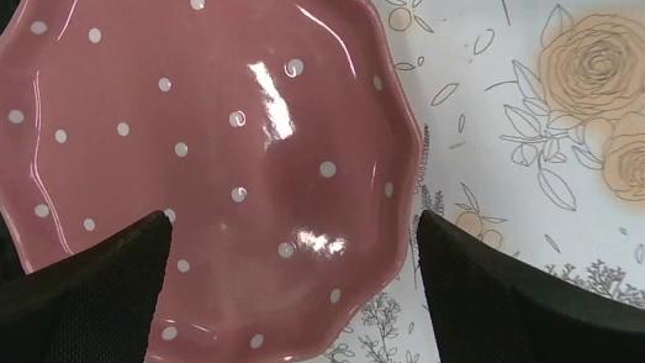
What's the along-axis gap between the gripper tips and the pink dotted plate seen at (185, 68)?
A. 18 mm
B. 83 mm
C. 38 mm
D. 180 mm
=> B. 83 mm
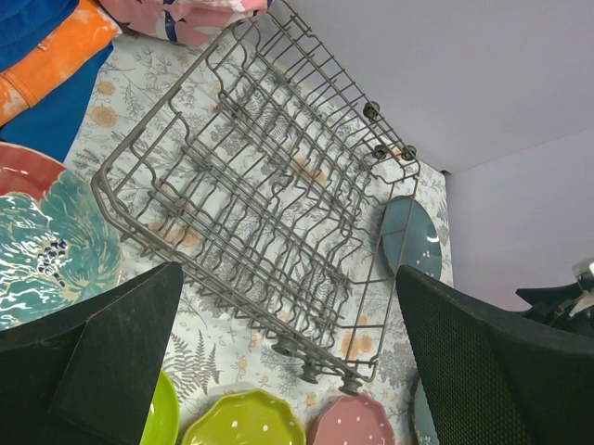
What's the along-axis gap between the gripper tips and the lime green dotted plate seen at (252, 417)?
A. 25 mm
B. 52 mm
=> A. 25 mm
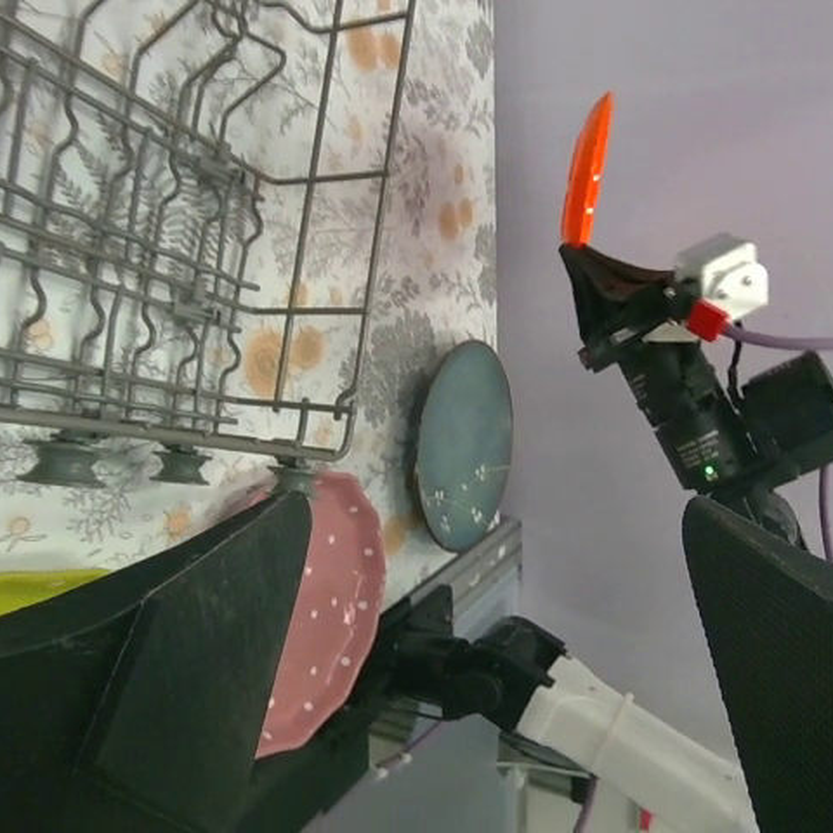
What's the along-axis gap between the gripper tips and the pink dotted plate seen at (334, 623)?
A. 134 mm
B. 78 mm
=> A. 134 mm
